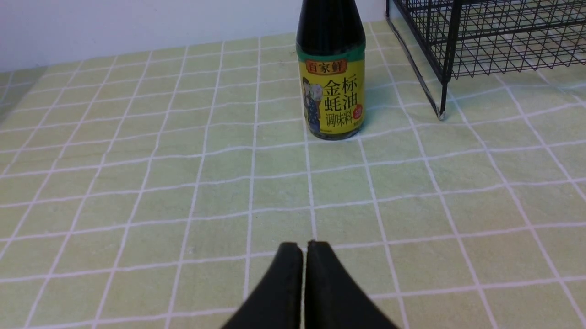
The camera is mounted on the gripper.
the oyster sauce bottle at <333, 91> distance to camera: 33.6 centimetres
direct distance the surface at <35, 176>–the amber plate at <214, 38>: amber plate not found
